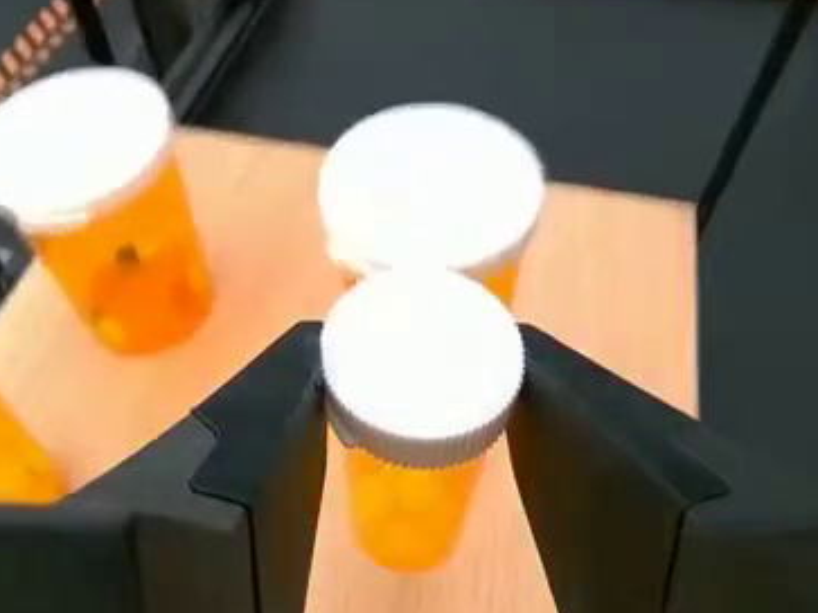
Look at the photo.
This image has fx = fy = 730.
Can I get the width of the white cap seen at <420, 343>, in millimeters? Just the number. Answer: 25
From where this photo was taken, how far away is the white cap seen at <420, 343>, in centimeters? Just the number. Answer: 9.4
